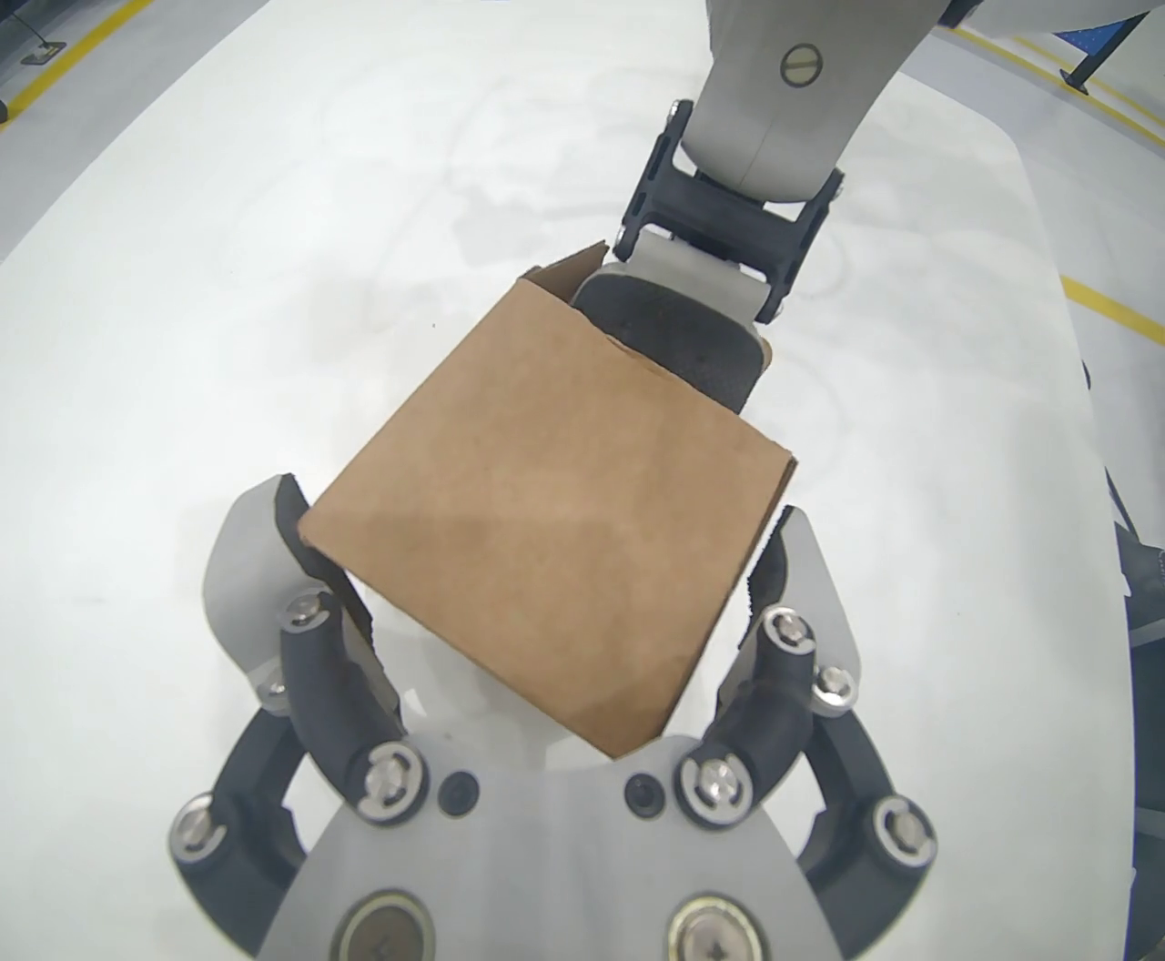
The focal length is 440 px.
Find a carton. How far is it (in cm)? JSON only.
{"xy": [547, 544], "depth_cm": 8.8}
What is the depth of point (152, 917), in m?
0.11
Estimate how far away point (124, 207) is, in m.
0.19
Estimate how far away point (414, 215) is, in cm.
21.4
